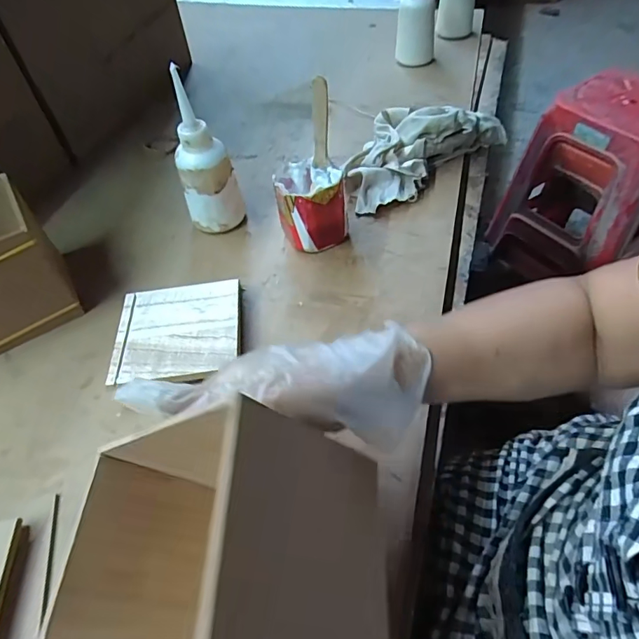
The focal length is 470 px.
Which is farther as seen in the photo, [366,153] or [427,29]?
[427,29]

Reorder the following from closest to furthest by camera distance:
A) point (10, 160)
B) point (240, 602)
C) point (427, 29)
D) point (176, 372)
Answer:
1. point (240, 602)
2. point (176, 372)
3. point (10, 160)
4. point (427, 29)

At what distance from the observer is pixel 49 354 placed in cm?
44.3

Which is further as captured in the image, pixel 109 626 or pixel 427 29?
pixel 427 29

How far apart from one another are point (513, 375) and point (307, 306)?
20.9cm

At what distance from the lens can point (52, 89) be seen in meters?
0.586

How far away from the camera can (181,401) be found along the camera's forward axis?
0.233 meters

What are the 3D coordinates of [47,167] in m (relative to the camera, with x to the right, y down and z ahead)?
(-0.386, -0.217, 0.661)

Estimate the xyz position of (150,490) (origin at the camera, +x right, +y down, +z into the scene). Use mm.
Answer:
(-97, 97, 272)

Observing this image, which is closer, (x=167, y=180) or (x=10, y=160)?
(x=167, y=180)

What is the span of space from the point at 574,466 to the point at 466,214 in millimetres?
293

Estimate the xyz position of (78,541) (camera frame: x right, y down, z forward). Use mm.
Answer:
(-118, 108, 234)

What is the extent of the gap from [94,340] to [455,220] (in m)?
0.395

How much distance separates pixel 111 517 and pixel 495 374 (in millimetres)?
241

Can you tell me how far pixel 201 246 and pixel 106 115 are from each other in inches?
11.61

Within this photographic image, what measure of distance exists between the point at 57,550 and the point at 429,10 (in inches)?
33.22

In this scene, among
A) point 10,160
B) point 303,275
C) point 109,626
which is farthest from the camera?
point 10,160

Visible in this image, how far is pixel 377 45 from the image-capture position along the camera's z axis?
0.838 m

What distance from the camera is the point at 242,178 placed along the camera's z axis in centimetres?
62.0

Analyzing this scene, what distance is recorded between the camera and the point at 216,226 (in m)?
0.525

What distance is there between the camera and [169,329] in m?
0.418

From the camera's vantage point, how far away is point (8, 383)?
1.398 ft

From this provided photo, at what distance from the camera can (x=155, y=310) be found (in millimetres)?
434
